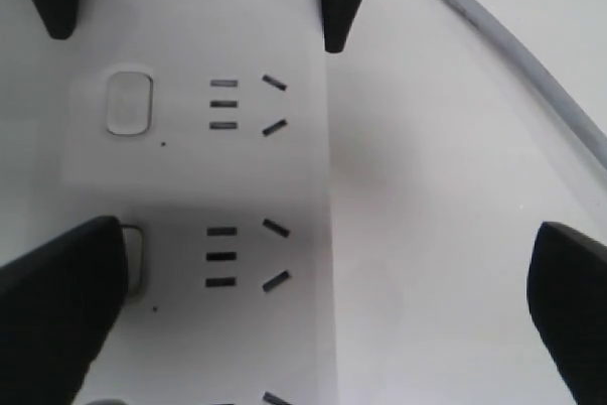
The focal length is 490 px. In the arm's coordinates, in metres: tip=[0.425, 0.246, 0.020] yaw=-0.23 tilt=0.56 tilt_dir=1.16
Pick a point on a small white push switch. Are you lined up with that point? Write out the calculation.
Small white push switch: pixel (128, 88)
Going straight down, the gripper lands at: (318, 278)
Error right in the image ≈ -0.054 m
Error up in the image ≈ 0.051 m
Image right, in the arm's axes = (cos(yaw), sin(yaw)) = (cos(-0.23), sin(-0.23)) = (0.974, -0.228)
Image up, in the arm's axes = (-sin(yaw), cos(yaw)) = (0.228, 0.974)
Move = error right * image right + error up * image up = -0.054 * (0.974, -0.228) + 0.051 * (0.228, 0.974) = (-0.041, 0.062) m
New position = tip + move = (0.425, 0.246) + (-0.041, 0.062) = (0.384, 0.308) m
Length of the move = sqrt((-0.041)^2 + 0.062^2) = 0.074 m
Lined up (within 0.02 m)? 0.074 >= 0.02, so no
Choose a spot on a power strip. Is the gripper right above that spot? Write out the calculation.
Power strip: pixel (195, 133)
Going straight down, the gripper lands at: (318, 278)
Error right in the image ≈ -0.035 m
Error up in the image ≈ 0.039 m
Image right, in the arm's axes = (cos(yaw), sin(yaw)) = (cos(-0.23), sin(-0.23)) = (0.974, -0.228)
Image up, in the arm's axes = (-sin(yaw), cos(yaw)) = (0.228, 0.974)
Move = error right * image right + error up * image up = -0.035 * (0.974, -0.228) + 0.039 * (0.228, 0.974) = (-0.025, 0.046) m
New position = tip + move = (0.425, 0.246) + (-0.025, 0.046) = (0.400, 0.292) m
Length of the move = sqrt((-0.025)^2 + 0.046^2) = 0.052 m
Lined up (within 0.02 m)? 0.052 >= 0.02, so no
